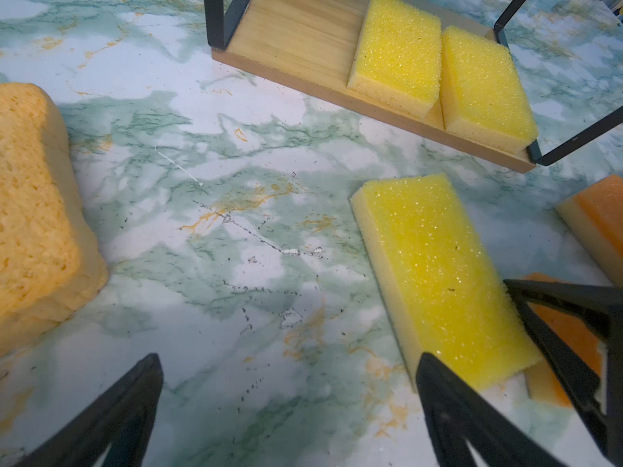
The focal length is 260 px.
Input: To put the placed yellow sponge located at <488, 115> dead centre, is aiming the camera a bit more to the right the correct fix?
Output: yes
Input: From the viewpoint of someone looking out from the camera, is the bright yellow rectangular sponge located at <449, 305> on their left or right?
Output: right
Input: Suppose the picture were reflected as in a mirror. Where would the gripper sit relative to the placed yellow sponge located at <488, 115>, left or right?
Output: right
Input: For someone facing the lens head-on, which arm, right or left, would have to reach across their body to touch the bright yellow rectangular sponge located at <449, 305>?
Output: right
